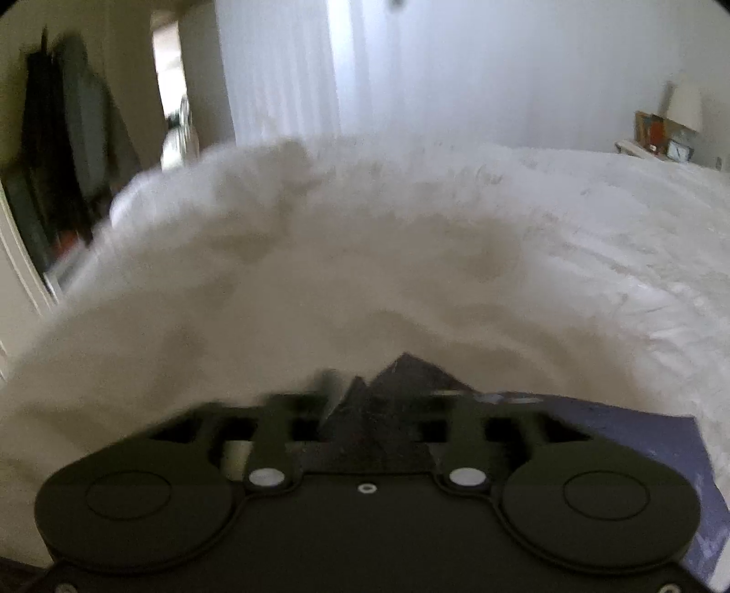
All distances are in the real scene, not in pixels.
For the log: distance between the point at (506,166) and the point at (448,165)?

Looks like 12.4cm.

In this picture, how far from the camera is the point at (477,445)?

Approximately 6.8cm.

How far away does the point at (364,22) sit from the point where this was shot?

The depth is 105.1cm.

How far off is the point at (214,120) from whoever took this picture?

It's roughly 181.9cm from the lens.

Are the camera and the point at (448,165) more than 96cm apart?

no

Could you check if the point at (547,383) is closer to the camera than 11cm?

no

